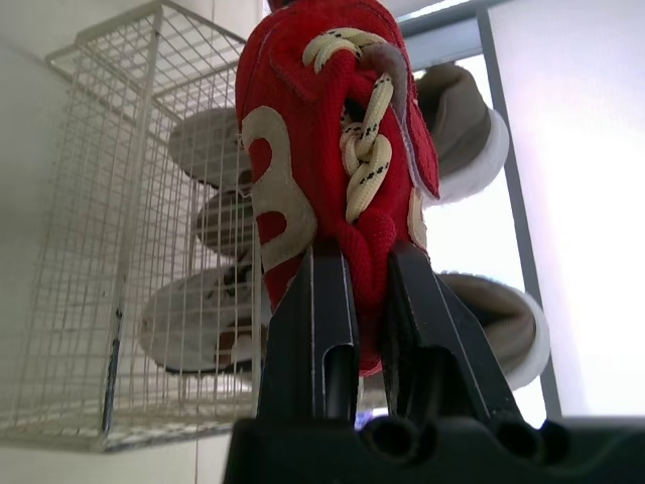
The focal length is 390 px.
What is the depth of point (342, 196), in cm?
8.8
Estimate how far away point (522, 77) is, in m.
0.871
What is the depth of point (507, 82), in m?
0.884
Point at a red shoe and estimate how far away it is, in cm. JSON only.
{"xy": [337, 138], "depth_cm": 9.1}
